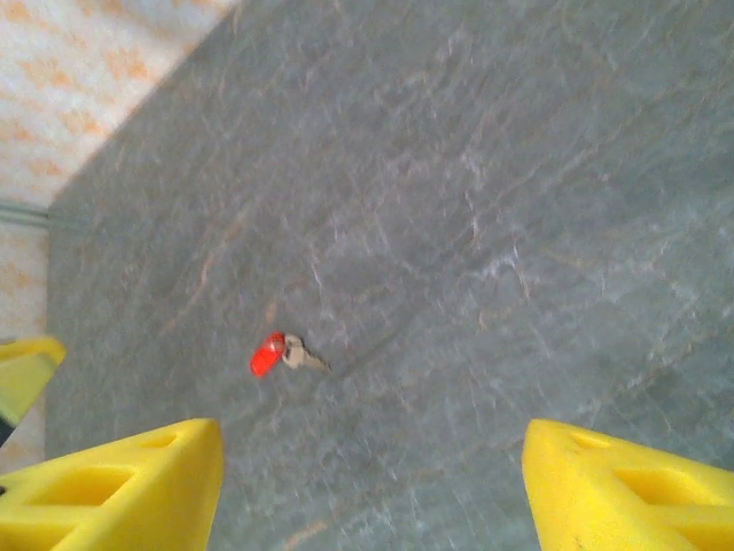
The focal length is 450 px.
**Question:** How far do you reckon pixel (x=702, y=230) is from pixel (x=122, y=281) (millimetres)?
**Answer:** 597

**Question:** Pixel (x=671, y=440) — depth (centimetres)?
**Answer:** 20.5

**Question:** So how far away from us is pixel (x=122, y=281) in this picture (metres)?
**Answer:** 0.569

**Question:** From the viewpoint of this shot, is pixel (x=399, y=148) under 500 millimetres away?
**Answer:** Yes.

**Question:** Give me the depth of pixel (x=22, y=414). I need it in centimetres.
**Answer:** 25.4

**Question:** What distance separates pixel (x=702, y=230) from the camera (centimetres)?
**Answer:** 20.7

